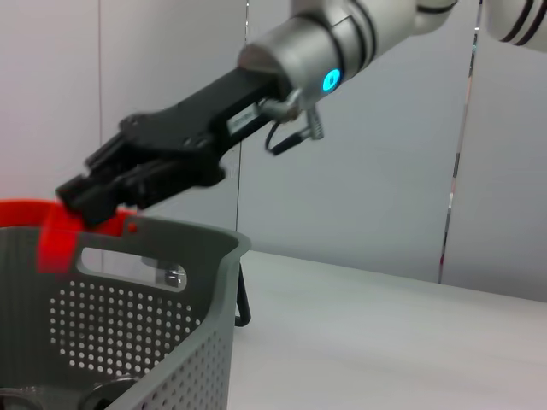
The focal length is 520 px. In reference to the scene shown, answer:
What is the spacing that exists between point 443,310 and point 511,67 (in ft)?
1.314

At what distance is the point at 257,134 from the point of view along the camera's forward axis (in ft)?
3.185

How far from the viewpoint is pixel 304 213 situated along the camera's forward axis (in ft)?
3.189

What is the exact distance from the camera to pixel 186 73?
783 mm

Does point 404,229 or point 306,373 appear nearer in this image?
point 306,373

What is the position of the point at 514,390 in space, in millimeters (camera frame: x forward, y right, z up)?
(565, 265, -196)

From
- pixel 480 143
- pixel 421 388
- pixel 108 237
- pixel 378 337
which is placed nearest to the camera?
pixel 108 237

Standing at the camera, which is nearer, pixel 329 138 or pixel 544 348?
pixel 544 348

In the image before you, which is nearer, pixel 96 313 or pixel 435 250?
pixel 96 313

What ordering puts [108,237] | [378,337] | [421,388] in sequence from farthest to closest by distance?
[378,337], [421,388], [108,237]

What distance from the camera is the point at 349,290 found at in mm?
809

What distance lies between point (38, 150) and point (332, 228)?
56.1 centimetres

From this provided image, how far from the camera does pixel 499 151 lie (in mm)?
861

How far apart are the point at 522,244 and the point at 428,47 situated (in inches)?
14.30

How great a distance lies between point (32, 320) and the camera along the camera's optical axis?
488mm

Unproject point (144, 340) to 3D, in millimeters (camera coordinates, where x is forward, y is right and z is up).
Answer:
(469, -111, -118)

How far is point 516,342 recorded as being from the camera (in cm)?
67.7

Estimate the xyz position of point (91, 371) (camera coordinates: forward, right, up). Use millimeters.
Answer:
(491, -165, -152)

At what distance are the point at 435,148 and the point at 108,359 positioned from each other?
63.6 cm

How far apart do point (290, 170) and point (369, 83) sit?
208 mm

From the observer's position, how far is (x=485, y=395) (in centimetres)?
55.4

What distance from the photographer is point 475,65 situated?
846 millimetres

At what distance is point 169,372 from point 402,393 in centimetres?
34.5
